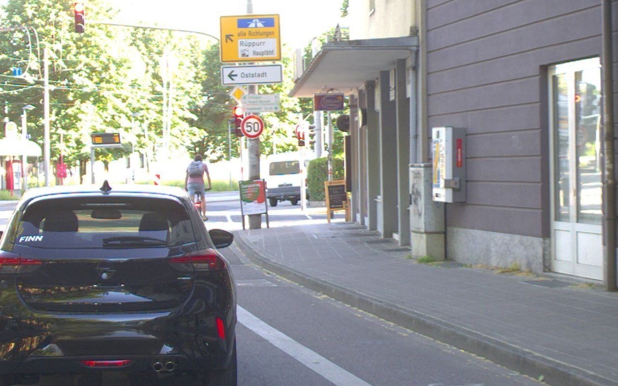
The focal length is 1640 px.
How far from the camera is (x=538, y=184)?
19.8m

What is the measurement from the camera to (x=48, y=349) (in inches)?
384

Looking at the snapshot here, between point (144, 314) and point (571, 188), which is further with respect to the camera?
point (571, 188)

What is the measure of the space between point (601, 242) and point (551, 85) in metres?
2.30

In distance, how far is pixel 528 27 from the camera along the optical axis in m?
20.2

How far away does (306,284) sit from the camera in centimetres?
2309

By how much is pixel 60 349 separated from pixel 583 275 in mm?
9971

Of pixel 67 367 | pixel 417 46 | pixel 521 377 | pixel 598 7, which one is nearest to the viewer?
pixel 67 367

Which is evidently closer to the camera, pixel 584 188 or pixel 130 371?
pixel 130 371

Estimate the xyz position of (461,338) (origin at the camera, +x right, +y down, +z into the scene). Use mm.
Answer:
(1355, 1276, 14494)

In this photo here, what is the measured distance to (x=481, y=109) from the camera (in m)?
22.2

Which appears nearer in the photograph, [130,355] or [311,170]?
[130,355]

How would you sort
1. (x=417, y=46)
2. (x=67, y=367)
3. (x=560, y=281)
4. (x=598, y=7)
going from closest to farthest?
1. (x=67, y=367)
2. (x=598, y=7)
3. (x=560, y=281)
4. (x=417, y=46)

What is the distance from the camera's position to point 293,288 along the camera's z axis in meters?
21.8

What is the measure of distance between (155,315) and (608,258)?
9.05m

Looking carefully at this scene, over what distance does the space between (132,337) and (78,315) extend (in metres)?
0.35

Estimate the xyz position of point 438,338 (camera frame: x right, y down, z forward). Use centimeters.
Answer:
(121, 136, 1530)

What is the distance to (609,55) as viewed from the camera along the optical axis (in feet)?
57.2

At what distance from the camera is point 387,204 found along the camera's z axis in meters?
34.7

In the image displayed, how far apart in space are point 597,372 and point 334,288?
9616mm

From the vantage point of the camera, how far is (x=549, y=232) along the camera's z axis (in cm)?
1947

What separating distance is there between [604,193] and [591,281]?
0.99 meters

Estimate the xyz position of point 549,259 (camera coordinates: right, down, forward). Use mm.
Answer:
(2859, 784, 19402)
